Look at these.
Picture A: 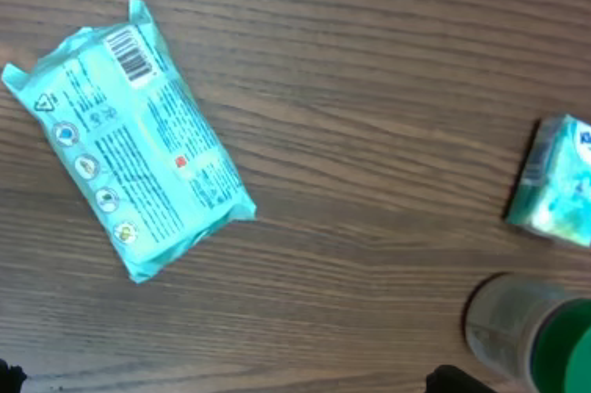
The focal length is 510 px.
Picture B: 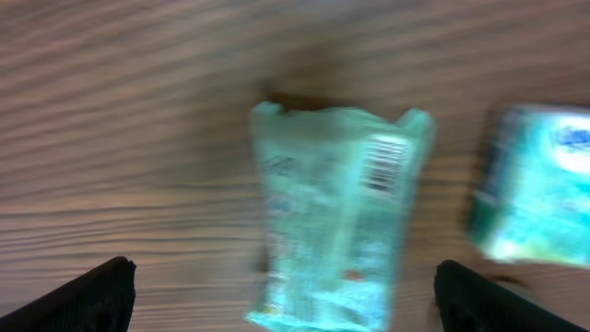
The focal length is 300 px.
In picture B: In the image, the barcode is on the right.
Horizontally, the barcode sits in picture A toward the left.
